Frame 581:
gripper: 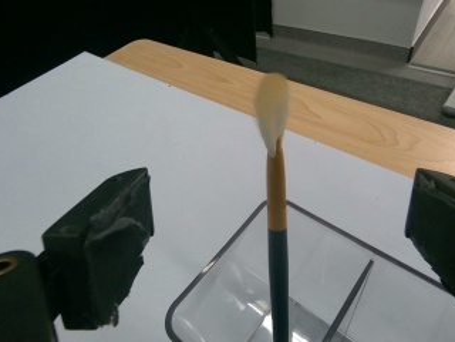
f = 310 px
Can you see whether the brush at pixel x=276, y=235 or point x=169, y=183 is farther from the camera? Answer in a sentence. My answer is point x=169, y=183.
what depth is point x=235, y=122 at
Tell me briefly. Maybe 0.316 meters.
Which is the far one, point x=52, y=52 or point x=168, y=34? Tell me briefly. Probably point x=168, y=34.
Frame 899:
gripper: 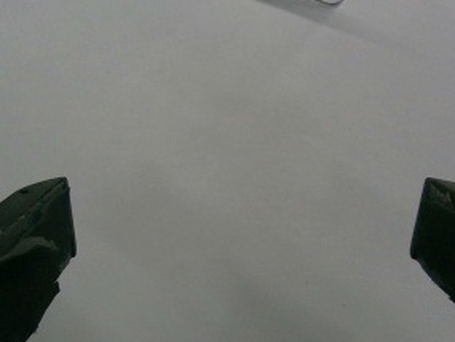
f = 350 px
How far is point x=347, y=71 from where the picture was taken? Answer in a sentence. That's 0.227 meters.
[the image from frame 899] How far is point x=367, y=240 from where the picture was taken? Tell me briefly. 0.174 meters or so.
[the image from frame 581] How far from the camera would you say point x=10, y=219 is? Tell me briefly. 0.282 meters from the camera.
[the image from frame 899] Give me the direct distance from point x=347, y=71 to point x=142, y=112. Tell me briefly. Straight line: 0.133 meters.
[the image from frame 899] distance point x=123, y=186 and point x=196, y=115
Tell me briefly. roughly 0.061 meters
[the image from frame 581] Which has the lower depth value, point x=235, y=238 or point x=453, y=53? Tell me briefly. Point x=235, y=238, I think.
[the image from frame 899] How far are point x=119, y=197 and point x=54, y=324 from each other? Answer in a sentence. They're about 0.067 meters apart.
